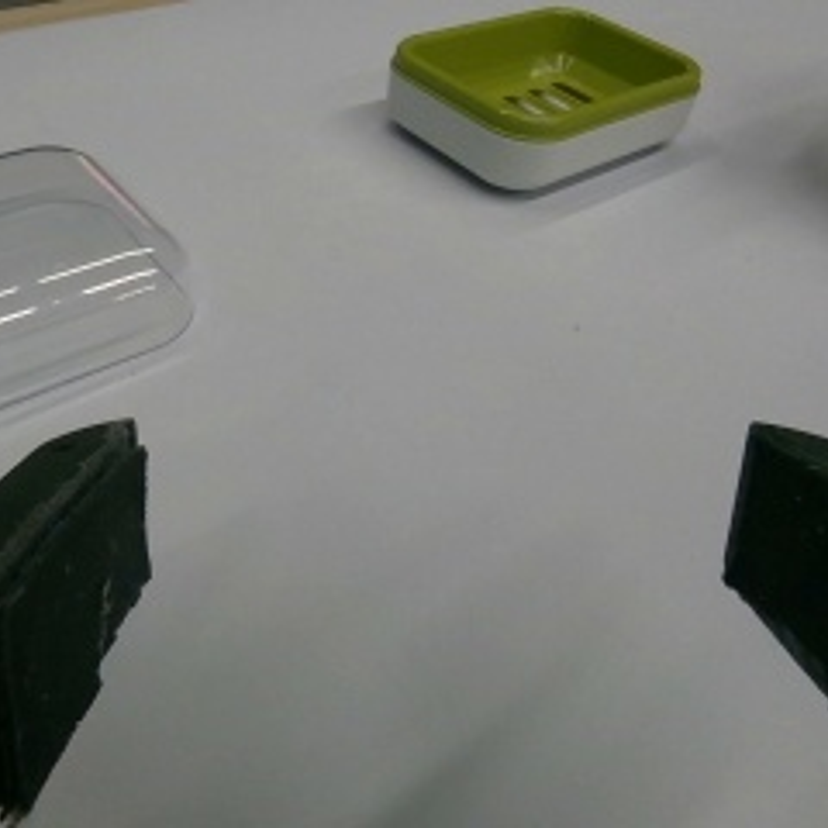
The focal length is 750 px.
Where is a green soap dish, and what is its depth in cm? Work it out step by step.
Position in the image: (536, 94)
Endpoints: (404, 125), (698, 66)
Apparent span = √((698 - 404)² + (125 - 66)²) = 300 px
Actual span ≈ 14.0 cm
Depth = focal length · actual span / apparent span = 750 · 14.0 / 300 = 35.0 cm
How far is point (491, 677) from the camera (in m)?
0.18
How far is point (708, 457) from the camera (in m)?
0.23
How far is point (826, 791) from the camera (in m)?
0.17
